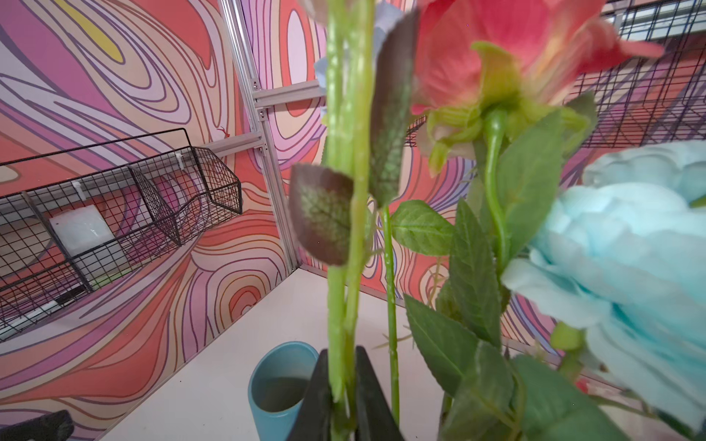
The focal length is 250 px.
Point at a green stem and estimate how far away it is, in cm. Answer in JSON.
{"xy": [496, 120], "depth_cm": 10.0}
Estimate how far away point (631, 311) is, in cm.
6.6
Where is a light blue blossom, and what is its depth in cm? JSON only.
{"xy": [611, 273], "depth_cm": 6.9}
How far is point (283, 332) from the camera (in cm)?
55.8
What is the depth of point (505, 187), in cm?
9.7
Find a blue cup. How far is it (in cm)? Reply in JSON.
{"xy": [280, 377], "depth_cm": 26.4}
